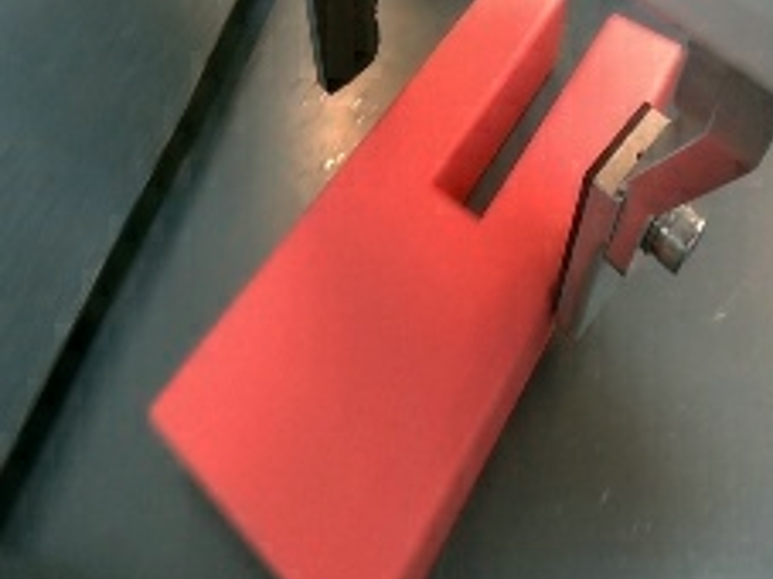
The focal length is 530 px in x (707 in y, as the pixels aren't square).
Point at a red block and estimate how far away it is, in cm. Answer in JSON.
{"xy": [342, 413], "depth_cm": 11.5}
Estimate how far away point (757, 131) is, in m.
0.07
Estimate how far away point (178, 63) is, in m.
0.18
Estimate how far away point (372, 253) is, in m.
0.13
